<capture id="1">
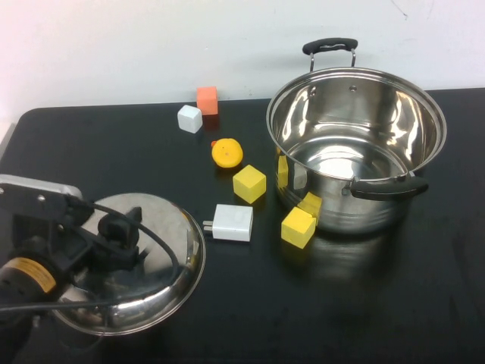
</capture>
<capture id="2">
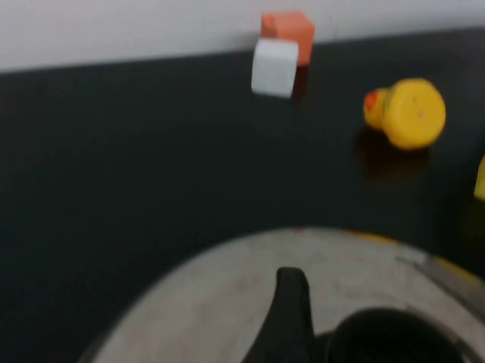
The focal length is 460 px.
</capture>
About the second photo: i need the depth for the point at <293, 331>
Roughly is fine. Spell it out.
eighty millimetres
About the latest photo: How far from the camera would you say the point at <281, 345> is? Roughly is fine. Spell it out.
seventy-six millimetres
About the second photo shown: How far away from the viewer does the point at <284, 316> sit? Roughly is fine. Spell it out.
eighty-six millimetres
